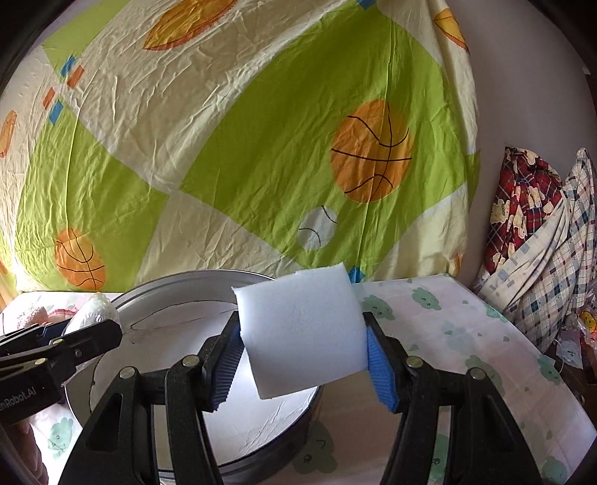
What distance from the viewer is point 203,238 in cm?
33.6

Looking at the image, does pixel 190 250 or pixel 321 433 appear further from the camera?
pixel 190 250

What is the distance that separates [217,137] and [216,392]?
0.29 metres

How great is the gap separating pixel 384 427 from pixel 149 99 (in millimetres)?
470

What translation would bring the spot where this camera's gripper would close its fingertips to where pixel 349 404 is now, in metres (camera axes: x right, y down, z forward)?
(0.044, 0.102, 0.050)

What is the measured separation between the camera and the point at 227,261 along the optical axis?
0.36 metres

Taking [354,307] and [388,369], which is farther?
[354,307]

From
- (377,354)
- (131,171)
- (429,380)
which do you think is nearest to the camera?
(429,380)

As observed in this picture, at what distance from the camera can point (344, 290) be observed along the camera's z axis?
108 millimetres

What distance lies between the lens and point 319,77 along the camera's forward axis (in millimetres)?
252

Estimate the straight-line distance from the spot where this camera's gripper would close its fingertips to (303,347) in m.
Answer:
0.04

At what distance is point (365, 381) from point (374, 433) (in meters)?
0.06

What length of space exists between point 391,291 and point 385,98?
0.31 m

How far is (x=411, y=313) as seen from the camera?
0.30 metres

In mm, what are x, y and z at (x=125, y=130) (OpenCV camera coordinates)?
(-250, -181, 216)

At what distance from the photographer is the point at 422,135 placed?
0.29 meters

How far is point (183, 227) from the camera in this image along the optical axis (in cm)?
31.9

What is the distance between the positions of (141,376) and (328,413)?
0.17 m

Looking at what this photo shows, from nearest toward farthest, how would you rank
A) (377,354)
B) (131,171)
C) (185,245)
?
(377,354) → (131,171) → (185,245)

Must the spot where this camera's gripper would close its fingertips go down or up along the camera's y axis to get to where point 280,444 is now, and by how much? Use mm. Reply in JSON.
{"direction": "down", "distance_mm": 74}

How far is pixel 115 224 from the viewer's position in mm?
275

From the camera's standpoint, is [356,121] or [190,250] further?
[190,250]

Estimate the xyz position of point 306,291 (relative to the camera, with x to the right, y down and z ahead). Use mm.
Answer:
(3, 16, 106)

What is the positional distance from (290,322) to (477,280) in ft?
1.84

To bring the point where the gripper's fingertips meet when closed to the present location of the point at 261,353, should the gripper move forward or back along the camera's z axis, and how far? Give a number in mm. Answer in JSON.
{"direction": "back", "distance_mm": 37}

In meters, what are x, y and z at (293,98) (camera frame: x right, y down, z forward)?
(-0.010, -0.221, 0.264)

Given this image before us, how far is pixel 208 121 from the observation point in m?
0.24
